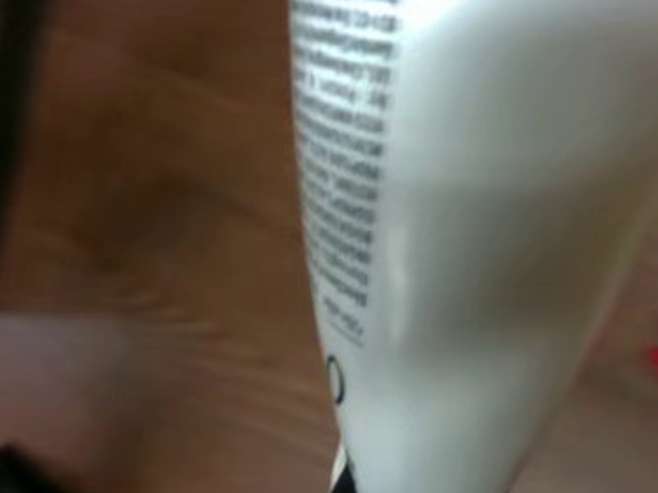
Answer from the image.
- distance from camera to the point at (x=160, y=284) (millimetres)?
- It's 478 millimetres away.
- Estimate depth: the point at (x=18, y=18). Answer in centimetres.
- The depth is 52.3 centimetres.
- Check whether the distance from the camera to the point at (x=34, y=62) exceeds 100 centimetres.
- no
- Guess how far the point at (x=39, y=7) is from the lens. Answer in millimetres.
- Roughly 539 millimetres.
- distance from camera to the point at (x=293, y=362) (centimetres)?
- I'd say 40.8 centimetres.
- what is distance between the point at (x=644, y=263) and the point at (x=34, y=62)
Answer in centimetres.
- Straight line: 52.3 centimetres.
